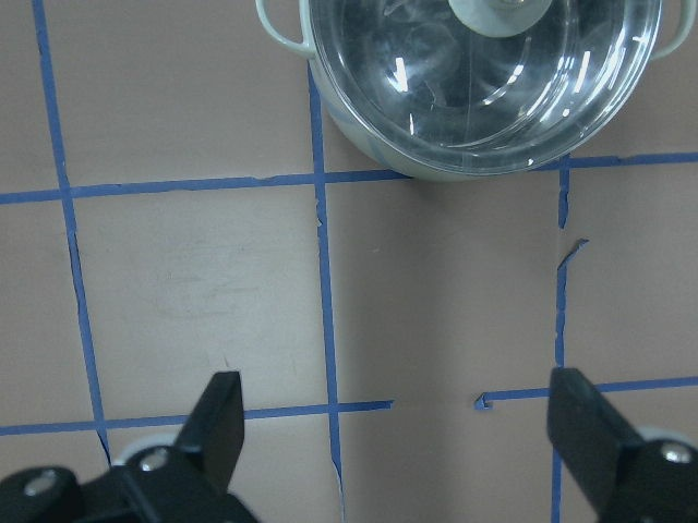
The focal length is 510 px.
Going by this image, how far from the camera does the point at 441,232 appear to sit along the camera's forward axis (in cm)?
50.6

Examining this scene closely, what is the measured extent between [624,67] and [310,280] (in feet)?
1.051

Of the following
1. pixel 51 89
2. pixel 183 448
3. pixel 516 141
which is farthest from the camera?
pixel 51 89

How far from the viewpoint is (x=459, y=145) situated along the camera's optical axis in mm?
440

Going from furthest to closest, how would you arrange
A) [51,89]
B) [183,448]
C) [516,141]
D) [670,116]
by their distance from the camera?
[670,116]
[51,89]
[516,141]
[183,448]

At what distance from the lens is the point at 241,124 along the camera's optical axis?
0.479 m

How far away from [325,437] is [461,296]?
206mm

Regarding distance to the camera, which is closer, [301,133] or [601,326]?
[301,133]

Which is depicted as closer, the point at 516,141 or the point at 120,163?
the point at 516,141

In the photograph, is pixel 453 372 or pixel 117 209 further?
pixel 453 372

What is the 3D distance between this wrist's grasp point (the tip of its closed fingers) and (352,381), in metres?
0.380

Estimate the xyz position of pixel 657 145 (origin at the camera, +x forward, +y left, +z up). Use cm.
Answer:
(50.1, -29.5, 11.3)

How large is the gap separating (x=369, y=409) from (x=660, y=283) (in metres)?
0.329

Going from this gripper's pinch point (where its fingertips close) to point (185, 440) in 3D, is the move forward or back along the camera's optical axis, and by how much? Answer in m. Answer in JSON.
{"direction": "back", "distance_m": 0.050}

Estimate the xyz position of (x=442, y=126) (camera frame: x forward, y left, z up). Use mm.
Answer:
(441, -73, 115)

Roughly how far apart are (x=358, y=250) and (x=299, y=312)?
0.086 meters

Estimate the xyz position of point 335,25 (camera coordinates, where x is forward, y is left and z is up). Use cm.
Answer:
(35.9, 1.6, 16.5)

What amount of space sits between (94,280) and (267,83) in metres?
0.254

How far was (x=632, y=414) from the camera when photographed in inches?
21.72

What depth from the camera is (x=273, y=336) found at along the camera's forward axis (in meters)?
0.516

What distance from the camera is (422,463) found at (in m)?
0.549

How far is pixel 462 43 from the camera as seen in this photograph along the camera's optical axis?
1.448ft

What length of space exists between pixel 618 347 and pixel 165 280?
47.1 centimetres

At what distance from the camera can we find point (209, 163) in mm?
484

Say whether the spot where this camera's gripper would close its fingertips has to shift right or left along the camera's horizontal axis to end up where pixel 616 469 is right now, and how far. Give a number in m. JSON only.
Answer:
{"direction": "right", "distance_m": 0.043}

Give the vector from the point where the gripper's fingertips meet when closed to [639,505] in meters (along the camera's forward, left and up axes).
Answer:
(-0.080, -0.033, 0.000)

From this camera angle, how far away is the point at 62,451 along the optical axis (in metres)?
0.526
